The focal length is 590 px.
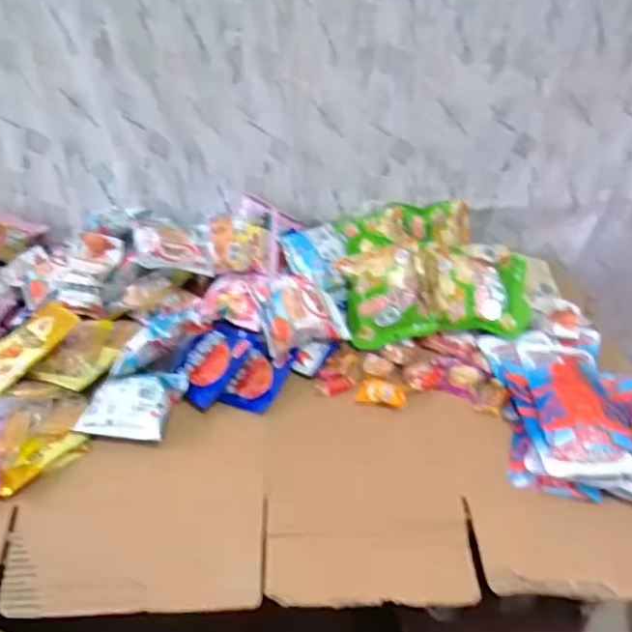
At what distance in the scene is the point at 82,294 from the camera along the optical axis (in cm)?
88.8

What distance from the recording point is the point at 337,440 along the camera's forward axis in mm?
742

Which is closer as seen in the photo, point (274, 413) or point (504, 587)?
point (504, 587)

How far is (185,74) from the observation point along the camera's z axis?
913 mm

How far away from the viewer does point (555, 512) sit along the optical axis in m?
0.662

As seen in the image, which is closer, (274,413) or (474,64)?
(274,413)

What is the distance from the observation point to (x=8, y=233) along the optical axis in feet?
3.322

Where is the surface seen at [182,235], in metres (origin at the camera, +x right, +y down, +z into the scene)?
(-0.207, -0.125, 0.911)

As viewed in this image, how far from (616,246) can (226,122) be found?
71.5 cm

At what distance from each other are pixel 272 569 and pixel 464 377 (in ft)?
1.196

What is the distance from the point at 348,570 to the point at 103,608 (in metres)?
0.255

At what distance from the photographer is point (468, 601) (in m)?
0.612

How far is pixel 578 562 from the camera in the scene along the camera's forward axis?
0.626 meters

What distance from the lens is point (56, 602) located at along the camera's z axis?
61.7cm

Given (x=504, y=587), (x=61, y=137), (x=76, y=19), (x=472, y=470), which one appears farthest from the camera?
(x=61, y=137)

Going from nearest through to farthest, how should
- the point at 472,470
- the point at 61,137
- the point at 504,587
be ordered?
the point at 504,587 < the point at 472,470 < the point at 61,137

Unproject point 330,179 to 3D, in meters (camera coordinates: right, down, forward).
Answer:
(0.025, -0.232, 1.011)

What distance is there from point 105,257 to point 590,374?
708mm

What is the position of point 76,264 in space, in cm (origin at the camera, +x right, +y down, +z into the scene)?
(-36.3, -7.8, 89.0)

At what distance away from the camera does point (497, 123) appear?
0.979m

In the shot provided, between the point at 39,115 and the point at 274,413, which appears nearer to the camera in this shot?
the point at 274,413

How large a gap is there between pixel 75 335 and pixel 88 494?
0.219 metres

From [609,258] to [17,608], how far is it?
3.423ft
